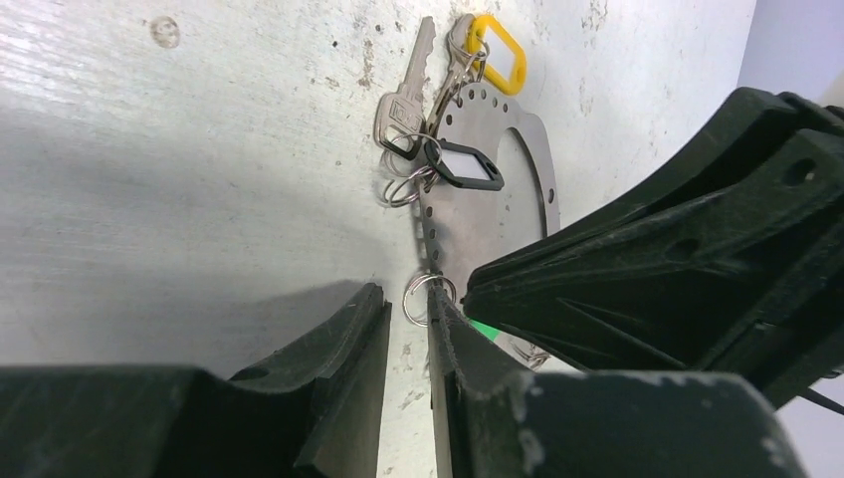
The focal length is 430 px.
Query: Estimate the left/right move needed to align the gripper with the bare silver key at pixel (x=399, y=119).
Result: left 0.3 centimetres
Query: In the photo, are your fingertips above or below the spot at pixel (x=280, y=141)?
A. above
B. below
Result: B. below
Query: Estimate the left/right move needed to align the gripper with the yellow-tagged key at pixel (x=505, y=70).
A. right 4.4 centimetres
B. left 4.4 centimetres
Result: A. right 4.4 centimetres
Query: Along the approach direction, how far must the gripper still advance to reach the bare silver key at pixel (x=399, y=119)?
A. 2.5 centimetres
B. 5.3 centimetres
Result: B. 5.3 centimetres
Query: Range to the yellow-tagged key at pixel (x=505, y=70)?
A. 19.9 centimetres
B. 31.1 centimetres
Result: A. 19.9 centimetres
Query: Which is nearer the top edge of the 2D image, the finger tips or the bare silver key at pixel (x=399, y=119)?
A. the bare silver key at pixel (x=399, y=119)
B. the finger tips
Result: A. the bare silver key at pixel (x=399, y=119)
